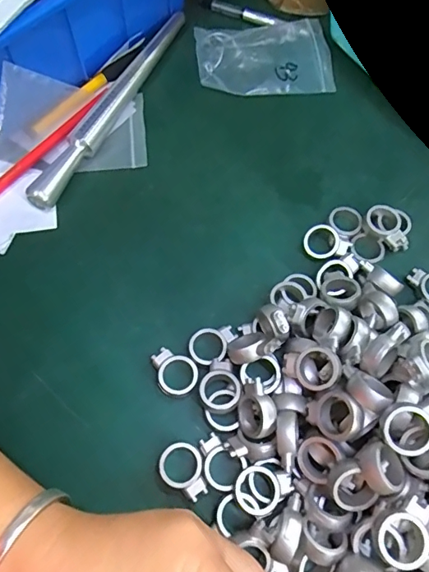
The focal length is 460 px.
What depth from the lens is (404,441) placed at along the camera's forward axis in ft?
0.81

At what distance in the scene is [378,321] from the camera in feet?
0.95

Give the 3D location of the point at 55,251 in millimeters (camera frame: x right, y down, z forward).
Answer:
(-120, -26, 345)

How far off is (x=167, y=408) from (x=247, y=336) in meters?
0.07

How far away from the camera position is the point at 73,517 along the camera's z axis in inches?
7.79

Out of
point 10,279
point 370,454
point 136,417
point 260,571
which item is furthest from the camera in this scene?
point 10,279

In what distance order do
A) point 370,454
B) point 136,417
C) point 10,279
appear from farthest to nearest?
point 10,279 → point 136,417 → point 370,454

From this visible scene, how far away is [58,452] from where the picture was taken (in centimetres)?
28.6

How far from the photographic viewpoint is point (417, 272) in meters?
0.33

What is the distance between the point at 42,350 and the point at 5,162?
15.7 centimetres

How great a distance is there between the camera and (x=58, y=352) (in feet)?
1.01

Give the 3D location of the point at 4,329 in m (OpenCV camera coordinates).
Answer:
(-0.144, 0.030, 0.315)

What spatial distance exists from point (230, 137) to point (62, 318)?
0.20 m

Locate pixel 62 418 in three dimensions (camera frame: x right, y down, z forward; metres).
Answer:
(-0.097, 0.085, 0.293)

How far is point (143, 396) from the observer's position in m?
0.30

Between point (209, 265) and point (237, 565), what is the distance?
19.6 cm

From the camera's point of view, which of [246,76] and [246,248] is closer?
[246,248]

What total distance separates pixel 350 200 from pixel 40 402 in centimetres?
27.2

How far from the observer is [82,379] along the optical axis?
0.30 m

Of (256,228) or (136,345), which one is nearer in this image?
(136,345)

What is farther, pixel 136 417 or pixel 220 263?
pixel 220 263

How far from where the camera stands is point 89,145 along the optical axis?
364mm

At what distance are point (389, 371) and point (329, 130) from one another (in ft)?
0.72
